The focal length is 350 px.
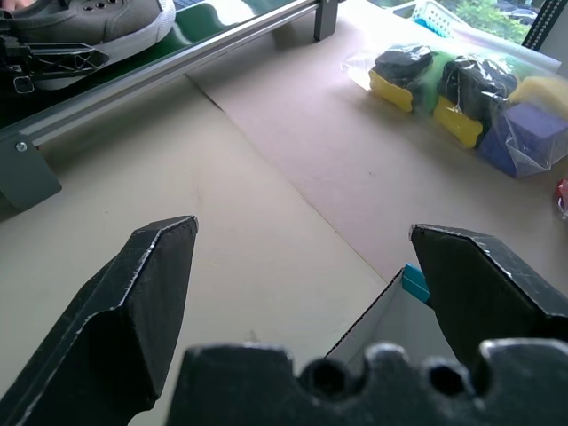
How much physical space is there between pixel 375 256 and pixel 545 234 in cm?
15.5

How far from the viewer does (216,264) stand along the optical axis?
258 millimetres

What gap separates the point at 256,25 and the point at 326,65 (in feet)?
0.381

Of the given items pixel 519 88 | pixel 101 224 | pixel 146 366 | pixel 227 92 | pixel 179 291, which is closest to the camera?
pixel 146 366

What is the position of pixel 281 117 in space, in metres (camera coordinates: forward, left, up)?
(0.398, -0.001, 0.105)

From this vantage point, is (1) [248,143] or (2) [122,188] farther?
(1) [248,143]

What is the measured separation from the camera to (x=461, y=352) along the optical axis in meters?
0.079

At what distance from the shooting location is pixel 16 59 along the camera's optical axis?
248mm

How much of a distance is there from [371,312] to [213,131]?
0.266m

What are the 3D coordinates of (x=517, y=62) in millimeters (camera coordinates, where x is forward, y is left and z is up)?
(388, -261, 164)

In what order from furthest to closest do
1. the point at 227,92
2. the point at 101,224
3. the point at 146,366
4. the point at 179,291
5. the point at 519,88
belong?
1. the point at 227,92
2. the point at 519,88
3. the point at 101,224
4. the point at 179,291
5. the point at 146,366

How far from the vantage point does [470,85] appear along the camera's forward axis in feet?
1.146

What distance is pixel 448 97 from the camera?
37.2cm

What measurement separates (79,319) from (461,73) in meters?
0.403

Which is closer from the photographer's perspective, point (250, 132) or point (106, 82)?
point (106, 82)

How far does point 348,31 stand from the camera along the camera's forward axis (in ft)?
1.808

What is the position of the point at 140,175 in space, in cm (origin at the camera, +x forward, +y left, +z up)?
(31.9, 12.7, 3.2)

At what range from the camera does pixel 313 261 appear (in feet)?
0.878

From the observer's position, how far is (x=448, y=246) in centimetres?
8.3

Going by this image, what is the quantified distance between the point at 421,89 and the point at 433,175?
11.1cm

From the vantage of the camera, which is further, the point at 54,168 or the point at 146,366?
the point at 54,168

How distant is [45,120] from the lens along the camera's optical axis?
26.9 centimetres

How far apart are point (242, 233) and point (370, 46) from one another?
1.286ft
